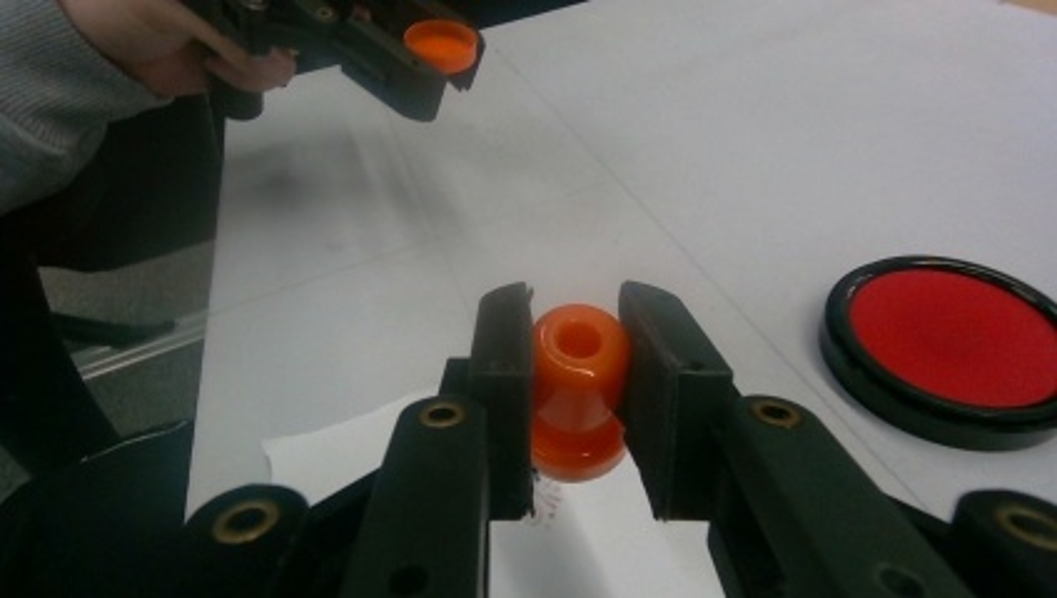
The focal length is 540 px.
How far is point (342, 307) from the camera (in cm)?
22.9
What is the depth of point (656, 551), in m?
0.145
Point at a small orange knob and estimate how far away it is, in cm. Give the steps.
Pixel: (582, 342)
Opposite edges: (578, 480), (583, 305)
Size in pixels = √((583 - 578)² + (480 - 305)²) = 175 px
Physical size ≈ 3.1 cm
Depth = focal length × physical size / size in pixels = 540 × 3.1 / 175 = 9.6 cm
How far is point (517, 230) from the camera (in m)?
0.250
